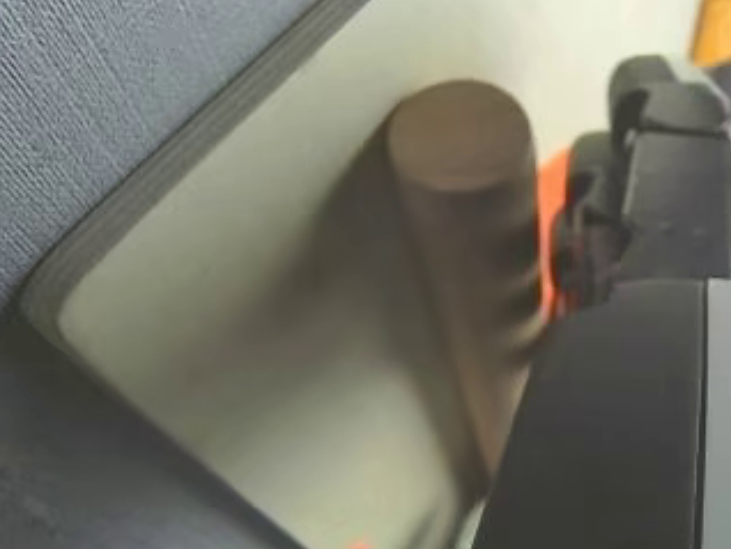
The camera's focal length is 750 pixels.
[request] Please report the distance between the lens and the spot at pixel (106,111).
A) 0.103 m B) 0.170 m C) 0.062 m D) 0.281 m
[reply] A) 0.103 m
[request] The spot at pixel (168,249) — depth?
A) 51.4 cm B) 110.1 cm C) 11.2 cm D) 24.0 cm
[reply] C) 11.2 cm
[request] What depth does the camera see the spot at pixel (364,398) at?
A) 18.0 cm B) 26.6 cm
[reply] A) 18.0 cm
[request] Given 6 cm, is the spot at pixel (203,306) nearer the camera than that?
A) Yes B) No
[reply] B) No
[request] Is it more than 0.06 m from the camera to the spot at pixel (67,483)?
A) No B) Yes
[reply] B) Yes
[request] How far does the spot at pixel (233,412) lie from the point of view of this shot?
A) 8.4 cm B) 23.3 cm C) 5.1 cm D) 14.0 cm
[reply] D) 14.0 cm
